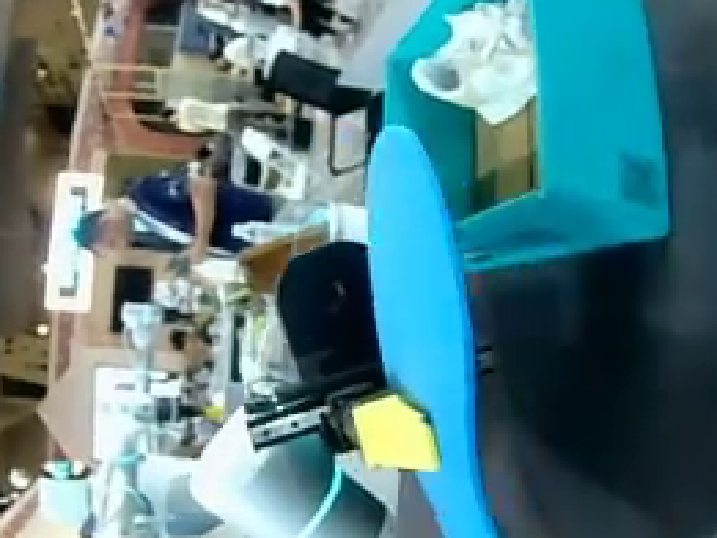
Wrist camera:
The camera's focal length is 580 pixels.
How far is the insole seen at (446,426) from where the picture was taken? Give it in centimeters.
Depth: 19.1 cm.
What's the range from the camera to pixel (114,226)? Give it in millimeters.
Roughly 2596 mm.
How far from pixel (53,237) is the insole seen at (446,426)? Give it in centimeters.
Somewhere around 694.9 cm.
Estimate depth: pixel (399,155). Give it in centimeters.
Maybe 21.0 cm.
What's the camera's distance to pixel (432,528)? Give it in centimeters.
It's 80.8 cm away.
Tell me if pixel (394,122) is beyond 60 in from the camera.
no
